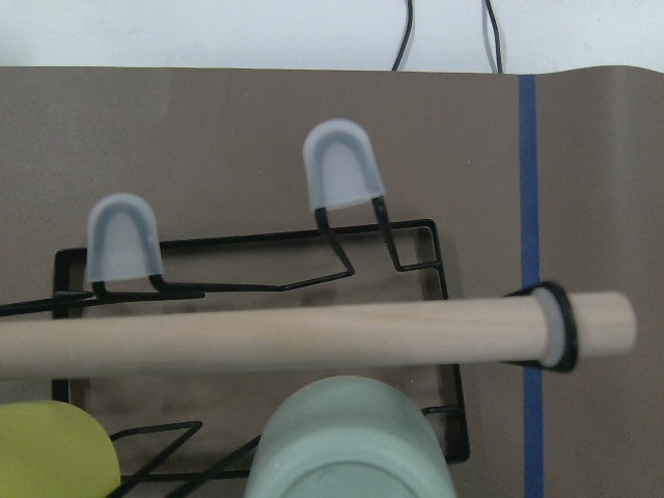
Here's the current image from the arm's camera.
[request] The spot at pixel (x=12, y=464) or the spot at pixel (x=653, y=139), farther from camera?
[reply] The spot at pixel (x=653, y=139) is further.
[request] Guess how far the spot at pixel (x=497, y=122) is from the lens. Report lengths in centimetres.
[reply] It's roughly 29.7 cm from the lens.
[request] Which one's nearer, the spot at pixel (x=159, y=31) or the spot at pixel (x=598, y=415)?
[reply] That's the spot at pixel (x=598, y=415).
